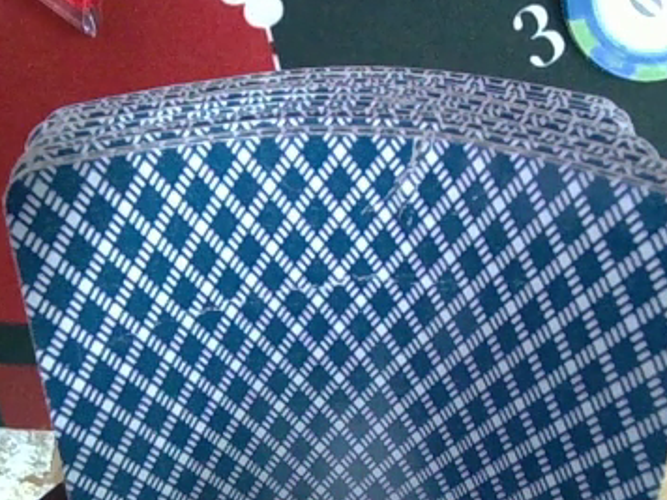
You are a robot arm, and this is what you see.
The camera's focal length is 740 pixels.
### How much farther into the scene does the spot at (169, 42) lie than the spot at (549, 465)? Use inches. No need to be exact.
4 inches

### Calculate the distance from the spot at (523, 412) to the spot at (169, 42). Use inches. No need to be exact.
5 inches

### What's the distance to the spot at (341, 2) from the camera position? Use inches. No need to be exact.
6 inches

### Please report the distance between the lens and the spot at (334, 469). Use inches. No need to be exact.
3 inches

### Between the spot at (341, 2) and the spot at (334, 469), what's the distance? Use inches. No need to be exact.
5 inches

